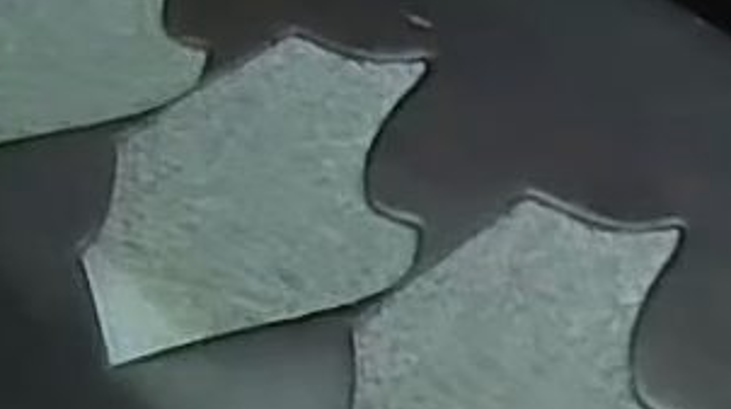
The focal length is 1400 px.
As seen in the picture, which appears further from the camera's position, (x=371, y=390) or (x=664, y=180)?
(x=664, y=180)

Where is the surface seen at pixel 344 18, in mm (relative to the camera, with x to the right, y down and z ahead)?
(-7, -68, 505)

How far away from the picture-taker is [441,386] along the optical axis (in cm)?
42.6

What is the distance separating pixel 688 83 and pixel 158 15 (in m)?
0.190

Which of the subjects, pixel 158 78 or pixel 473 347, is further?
pixel 158 78

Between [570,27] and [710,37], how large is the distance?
0.166 ft

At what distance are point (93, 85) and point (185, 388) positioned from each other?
121mm

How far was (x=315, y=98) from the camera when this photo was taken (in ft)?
1.587

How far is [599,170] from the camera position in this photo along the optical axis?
1.548ft

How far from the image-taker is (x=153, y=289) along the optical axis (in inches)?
17.30

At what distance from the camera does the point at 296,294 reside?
441 millimetres

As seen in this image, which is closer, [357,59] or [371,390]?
[371,390]

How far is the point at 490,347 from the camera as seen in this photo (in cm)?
43.4

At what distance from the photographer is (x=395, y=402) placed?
1.386 ft

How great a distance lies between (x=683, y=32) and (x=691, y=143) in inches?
1.73

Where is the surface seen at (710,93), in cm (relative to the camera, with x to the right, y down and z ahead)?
(11.9, -3.9, 48.7)

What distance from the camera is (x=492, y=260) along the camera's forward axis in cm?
45.1

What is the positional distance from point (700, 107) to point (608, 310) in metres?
0.087

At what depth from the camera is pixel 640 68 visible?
0.489 m

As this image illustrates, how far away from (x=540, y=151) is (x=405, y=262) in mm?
63

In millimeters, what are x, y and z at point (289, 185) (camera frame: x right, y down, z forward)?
(-25, -6, 465)
